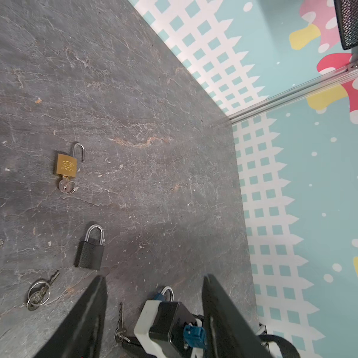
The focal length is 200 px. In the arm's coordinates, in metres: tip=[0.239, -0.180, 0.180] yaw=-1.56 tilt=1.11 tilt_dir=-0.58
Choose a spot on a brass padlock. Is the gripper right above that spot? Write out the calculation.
Brass padlock: pixel (66, 165)
Where the gripper would land: (21, 271)
Error right in the image ≈ 0.023 m
Error up in the image ≈ 0.111 m
Image right, in the arm's axes = (cos(yaw), sin(yaw)) = (cos(-1.56), sin(-1.56)) = (0.011, -1.000)
Image up, in the arm's axes = (-sin(yaw), cos(yaw)) = (1.000, 0.011)
Move = error right × image right + error up × image up = 0.023 × (0.011, -1.000) + 0.111 × (1.000, 0.011) = (0.111, -0.022) m
New position = tip + move = (0.239, -0.180) + (0.111, -0.022) = (0.350, -0.202) m
Length of the move = √(0.111² + (-0.022)²) = 0.113 m
Lined up (within 0.02 m)? 0.113 ≥ 0.02, so no
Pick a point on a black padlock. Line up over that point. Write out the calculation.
Black padlock: pixel (90, 251)
Where the gripper would land: (21, 271)
Error right in the image ≈ 0.068 m
Error up in the image ≈ 0.018 m
Image right, in the arm's axes = (cos(yaw), sin(yaw)) = (cos(-1.56), sin(-1.56)) = (0.011, -1.000)
Image up, in the arm's axes = (-sin(yaw), cos(yaw)) = (1.000, 0.011)
Move = error right × image right + error up × image up = 0.068 × (0.011, -1.000) + 0.018 × (1.000, 0.011) = (0.019, -0.068) m
New position = tip + move = (0.239, -0.180) + (0.019, -0.068) = (0.258, -0.248) m
Length of the move = √(0.019² + (-0.068)²) = 0.071 m
Lined up before moving (within 0.02 m)? 0.071 ≥ 0.02, so no
